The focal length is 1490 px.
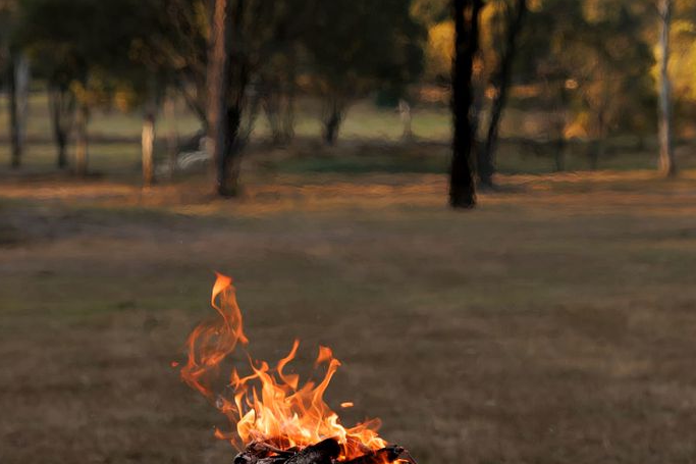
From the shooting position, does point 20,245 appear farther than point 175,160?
No

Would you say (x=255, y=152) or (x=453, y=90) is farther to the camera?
(x=255, y=152)

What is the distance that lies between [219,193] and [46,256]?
2077cm

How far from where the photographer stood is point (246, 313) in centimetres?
1821

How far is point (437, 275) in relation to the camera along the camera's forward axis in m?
23.0

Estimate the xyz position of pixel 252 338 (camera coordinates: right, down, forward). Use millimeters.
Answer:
(-1030, 1139, 16084)

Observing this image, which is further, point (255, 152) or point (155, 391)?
point (255, 152)

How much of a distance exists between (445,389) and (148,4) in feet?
140

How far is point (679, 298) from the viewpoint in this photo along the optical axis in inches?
749

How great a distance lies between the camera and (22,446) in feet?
34.4

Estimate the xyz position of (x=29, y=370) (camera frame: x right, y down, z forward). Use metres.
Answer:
(-2.96, 1.29, 13.90)

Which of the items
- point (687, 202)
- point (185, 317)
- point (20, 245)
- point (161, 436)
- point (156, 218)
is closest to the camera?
point (161, 436)

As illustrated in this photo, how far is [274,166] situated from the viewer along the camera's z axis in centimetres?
6598

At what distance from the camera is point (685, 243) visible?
28.0m

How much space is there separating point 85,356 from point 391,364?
3.08 m

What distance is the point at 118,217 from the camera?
33.4 meters

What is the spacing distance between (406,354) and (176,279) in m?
8.47

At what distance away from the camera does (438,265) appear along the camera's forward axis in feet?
80.4

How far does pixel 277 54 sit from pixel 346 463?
5199 cm

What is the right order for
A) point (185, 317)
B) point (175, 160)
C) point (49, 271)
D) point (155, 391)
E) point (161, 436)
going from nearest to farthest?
1. point (161, 436)
2. point (155, 391)
3. point (185, 317)
4. point (49, 271)
5. point (175, 160)

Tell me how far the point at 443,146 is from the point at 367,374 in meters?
63.7

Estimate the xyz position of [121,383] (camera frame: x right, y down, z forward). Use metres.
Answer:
(-1.99, 1.33, 13.14)

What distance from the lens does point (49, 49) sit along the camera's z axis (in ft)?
187
